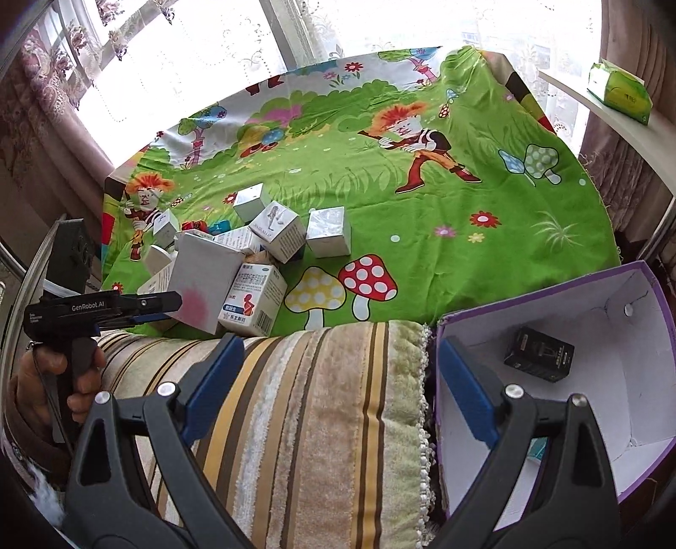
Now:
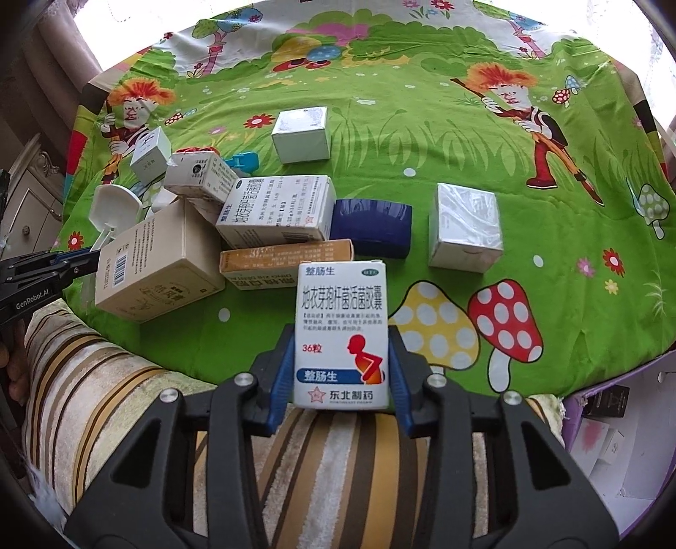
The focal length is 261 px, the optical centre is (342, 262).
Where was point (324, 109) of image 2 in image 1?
[261, 185]
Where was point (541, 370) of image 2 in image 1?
[398, 305]
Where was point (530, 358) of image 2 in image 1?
[387, 297]
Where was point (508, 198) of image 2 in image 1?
[375, 206]
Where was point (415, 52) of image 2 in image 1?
[334, 118]
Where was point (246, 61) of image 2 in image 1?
[221, 152]
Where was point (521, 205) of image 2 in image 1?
[385, 207]
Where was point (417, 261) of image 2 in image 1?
[310, 257]
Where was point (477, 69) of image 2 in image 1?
[380, 116]
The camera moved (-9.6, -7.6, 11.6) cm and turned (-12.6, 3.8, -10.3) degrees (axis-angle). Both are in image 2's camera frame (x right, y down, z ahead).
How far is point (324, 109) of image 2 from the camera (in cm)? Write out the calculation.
In image 1: (261, 185)
Lens distortion: too large to triangulate
Depth by eye: about 19.8 cm
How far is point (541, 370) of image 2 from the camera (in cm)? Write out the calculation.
In image 1: (398, 305)
Lens distortion: too large to triangulate
Depth by eye: about 12.0 cm
